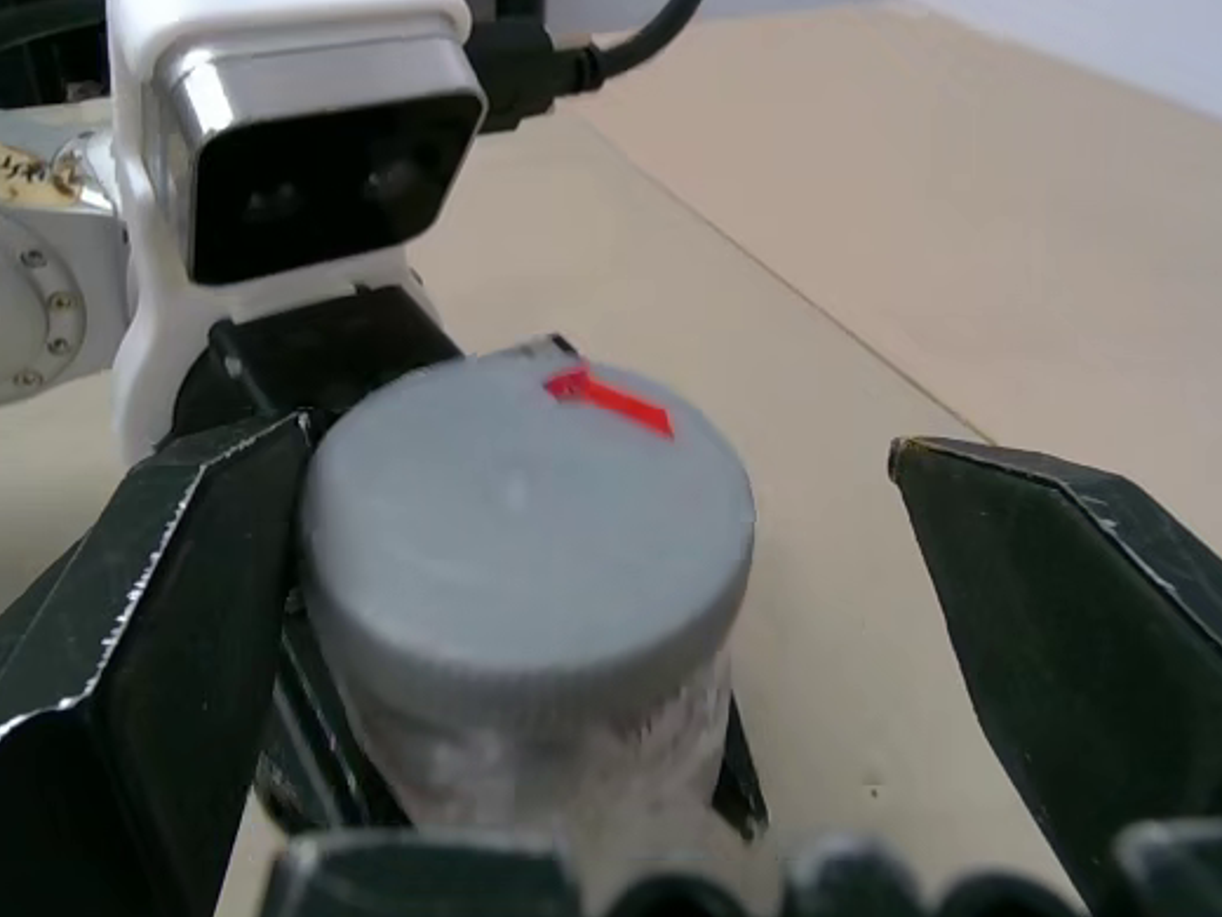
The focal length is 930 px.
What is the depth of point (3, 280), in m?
0.177
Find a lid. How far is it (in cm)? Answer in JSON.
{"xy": [522, 509], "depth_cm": 8.9}
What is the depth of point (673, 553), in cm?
8.7
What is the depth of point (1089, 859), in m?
0.071
